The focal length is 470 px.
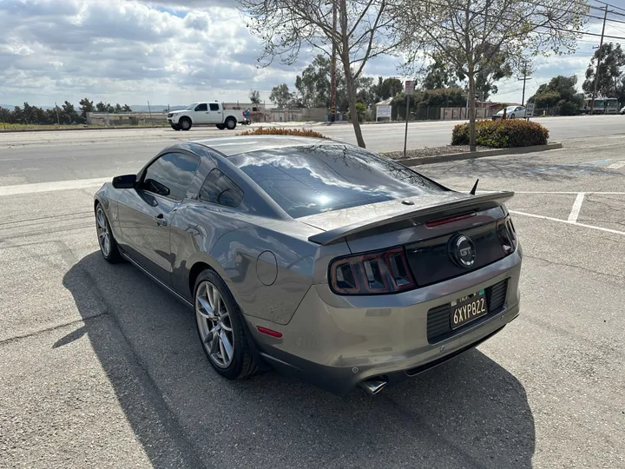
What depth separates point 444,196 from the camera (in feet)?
10.2

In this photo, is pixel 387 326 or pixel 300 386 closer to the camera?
pixel 387 326

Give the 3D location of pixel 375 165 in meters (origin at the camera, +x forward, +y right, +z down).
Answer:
(3.71, 0.50, -0.55)

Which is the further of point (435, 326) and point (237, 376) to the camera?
point (237, 376)

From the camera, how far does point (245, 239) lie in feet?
9.12

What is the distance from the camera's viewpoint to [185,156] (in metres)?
3.87

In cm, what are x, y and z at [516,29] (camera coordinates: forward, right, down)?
(1486, 644, -650)

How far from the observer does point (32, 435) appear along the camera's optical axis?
2580mm

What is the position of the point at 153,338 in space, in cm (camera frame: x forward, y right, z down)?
(363, -123, 80)

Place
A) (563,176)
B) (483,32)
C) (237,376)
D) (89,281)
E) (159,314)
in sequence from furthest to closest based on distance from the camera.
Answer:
(483,32) → (563,176) → (89,281) → (159,314) → (237,376)

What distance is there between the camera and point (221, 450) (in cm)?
245

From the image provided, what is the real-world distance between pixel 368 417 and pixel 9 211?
7.51 metres

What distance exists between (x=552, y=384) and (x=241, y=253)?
6.97 ft

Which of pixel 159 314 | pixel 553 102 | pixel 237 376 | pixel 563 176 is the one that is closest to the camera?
pixel 237 376

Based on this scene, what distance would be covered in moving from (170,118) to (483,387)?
31925 mm

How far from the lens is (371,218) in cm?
253

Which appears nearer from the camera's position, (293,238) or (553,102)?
(293,238)

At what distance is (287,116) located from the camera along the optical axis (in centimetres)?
5256

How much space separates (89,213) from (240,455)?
6361 millimetres

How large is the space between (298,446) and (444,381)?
110 centimetres

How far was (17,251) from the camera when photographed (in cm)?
574

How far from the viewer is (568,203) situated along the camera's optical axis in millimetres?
7938

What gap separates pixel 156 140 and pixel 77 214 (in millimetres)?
15273
